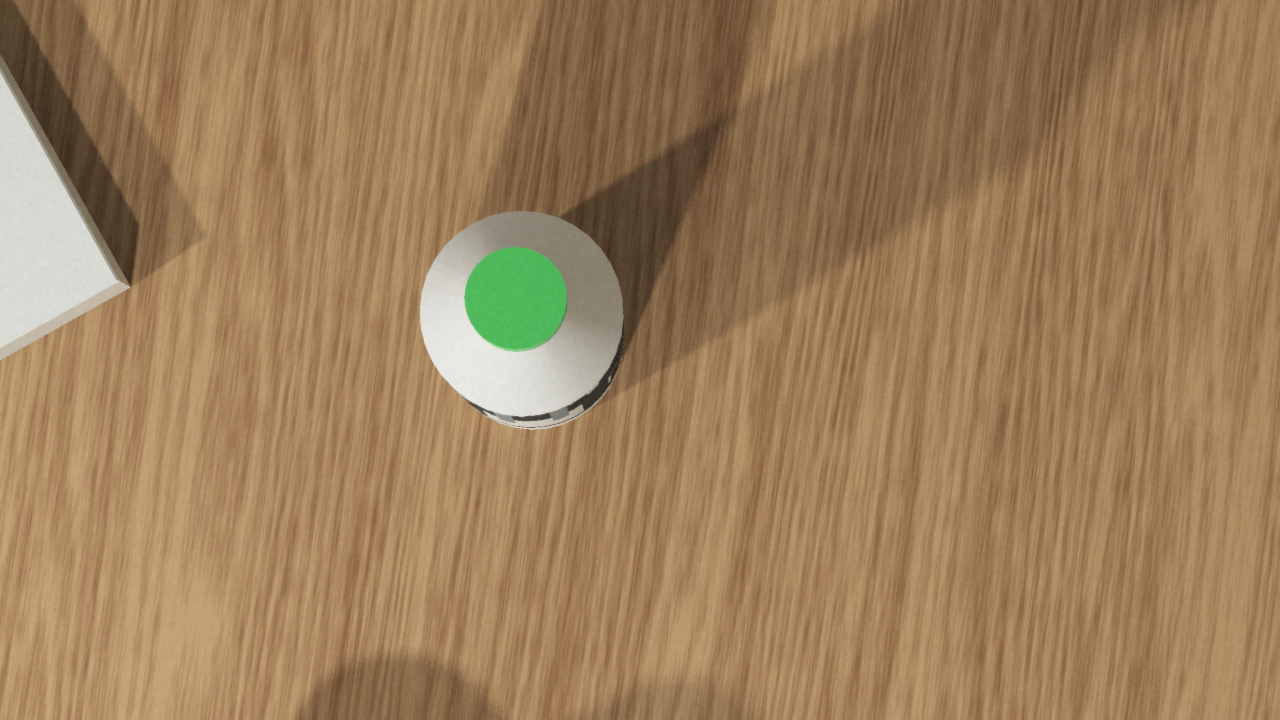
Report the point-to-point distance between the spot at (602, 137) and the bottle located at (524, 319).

Approx. 7.9 inches

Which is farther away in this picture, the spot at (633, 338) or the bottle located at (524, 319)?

The spot at (633, 338)

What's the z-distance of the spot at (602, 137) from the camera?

Approx. 46.0 inches

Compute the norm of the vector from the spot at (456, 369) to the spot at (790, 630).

Approx. 7.6 inches

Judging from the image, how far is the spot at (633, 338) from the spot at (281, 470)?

Approx. 5.1 inches

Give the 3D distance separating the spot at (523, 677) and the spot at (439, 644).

Approx. 1.2 inches

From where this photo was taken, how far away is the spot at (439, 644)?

Approx. 45.6 inches

